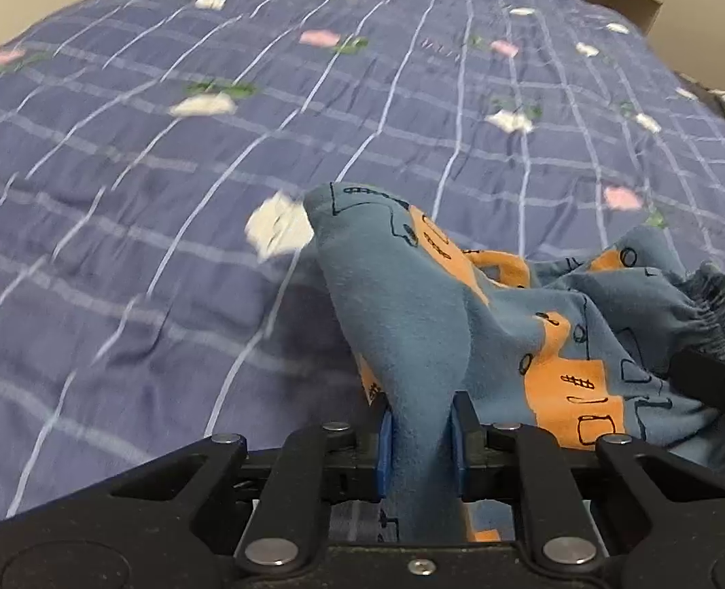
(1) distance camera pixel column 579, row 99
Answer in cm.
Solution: 51.8
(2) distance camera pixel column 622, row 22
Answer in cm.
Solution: 93.5
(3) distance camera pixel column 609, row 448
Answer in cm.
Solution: 8.7
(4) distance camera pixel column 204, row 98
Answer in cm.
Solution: 36.6
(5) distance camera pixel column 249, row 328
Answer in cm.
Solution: 23.8
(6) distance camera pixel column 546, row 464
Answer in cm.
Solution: 8.4
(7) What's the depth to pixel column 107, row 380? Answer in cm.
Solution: 20.1
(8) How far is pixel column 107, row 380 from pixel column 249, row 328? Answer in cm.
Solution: 7.2
